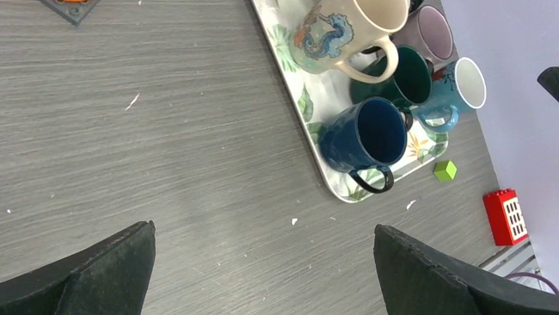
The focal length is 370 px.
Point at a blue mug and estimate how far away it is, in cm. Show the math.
Pixel: (377, 147)
Edge pixels: (347, 172), (392, 104)
Span in pixels = √((392 − 347)² + (172 − 104)²) = 82 px
Actual span ≈ 10.5 cm
Distance = focal length × actual span / span in pixels = 370 × 10.5 / 82 = 47.4 cm
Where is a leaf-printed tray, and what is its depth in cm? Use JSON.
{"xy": [284, 3], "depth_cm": 52.6}
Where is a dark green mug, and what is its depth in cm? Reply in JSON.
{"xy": [400, 94], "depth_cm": 49.3}
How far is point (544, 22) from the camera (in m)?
0.655
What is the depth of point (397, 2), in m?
0.447
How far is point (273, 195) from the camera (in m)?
0.473
